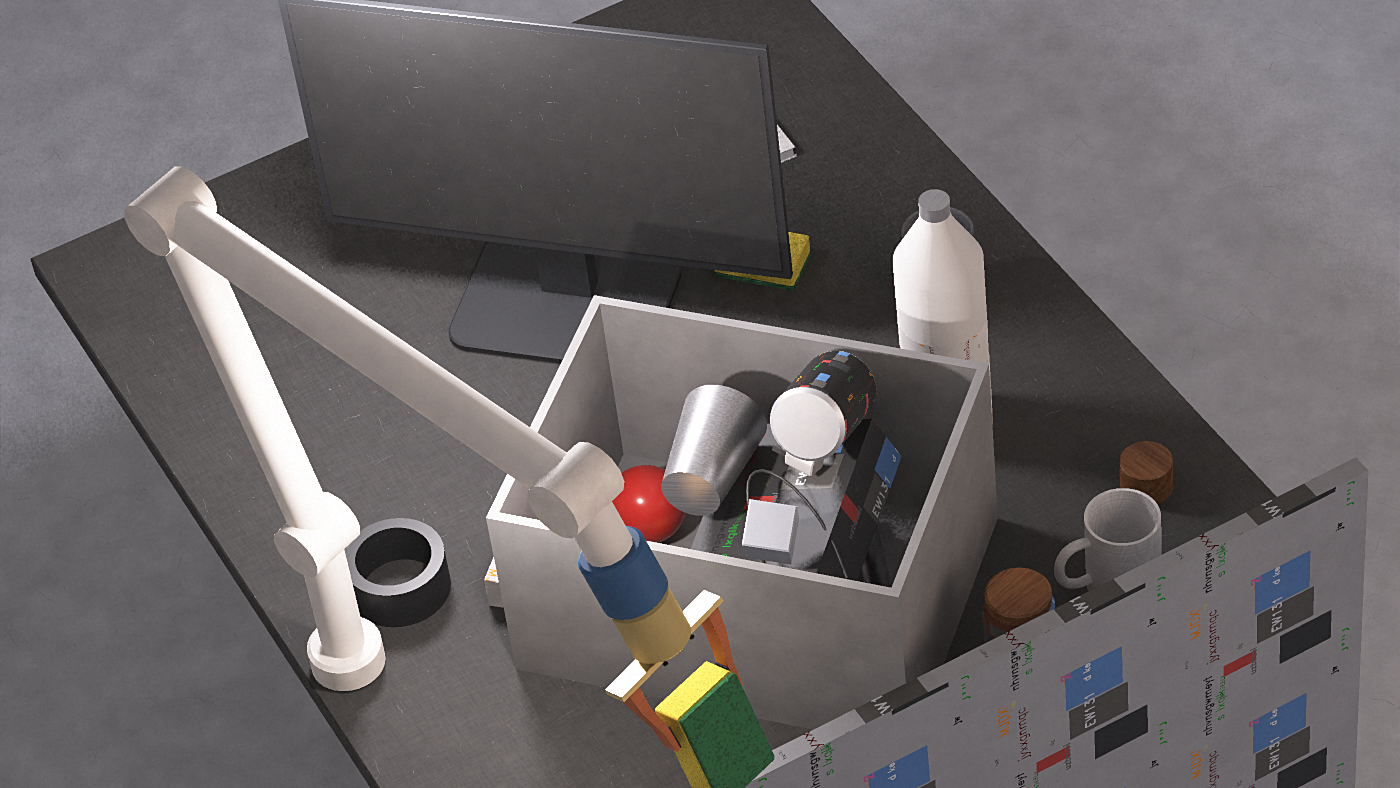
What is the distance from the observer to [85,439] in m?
5.007

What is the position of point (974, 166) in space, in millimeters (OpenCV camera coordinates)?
(360, -299, 5201)

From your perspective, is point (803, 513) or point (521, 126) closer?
point (803, 513)

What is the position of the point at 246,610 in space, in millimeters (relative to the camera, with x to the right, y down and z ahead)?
(-547, 261, 4783)

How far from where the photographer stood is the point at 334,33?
3969mm

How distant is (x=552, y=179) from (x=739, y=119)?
23.7 cm

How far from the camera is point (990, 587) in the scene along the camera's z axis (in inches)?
145.11

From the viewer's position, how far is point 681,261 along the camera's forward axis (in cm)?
407.7

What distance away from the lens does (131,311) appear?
423.4cm

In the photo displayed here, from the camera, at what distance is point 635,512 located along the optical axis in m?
3.878

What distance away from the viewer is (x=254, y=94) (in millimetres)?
5434

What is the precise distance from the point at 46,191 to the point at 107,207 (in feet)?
0.315

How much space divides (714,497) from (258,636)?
3.783 feet

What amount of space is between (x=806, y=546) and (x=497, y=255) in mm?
661

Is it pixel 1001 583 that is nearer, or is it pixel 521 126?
pixel 1001 583

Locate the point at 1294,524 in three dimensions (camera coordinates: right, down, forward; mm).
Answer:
(556, 122, 3709)

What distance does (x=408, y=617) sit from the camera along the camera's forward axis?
3.882 meters

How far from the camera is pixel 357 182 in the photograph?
13.519ft

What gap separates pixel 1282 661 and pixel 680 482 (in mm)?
616

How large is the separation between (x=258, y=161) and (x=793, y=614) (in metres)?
1.047
